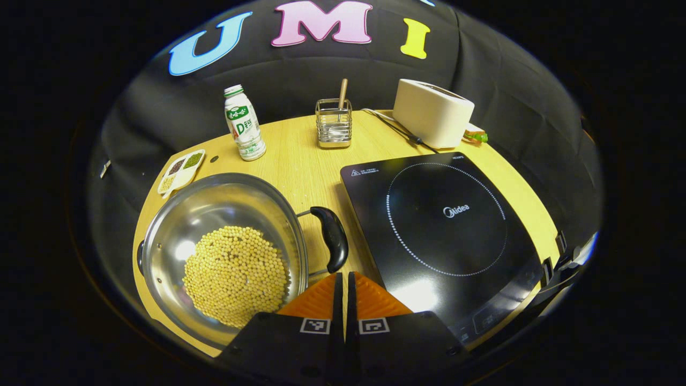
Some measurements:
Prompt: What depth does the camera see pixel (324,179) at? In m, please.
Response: Around 0.305 meters.

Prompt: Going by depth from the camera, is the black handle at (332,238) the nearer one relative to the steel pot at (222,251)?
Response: Yes.

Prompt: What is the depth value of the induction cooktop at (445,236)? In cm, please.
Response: Around 16.7 centimeters.

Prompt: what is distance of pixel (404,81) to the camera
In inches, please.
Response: Around 13.4 inches.

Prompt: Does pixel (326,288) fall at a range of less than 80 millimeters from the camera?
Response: No.

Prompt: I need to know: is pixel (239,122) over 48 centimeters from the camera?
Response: No.

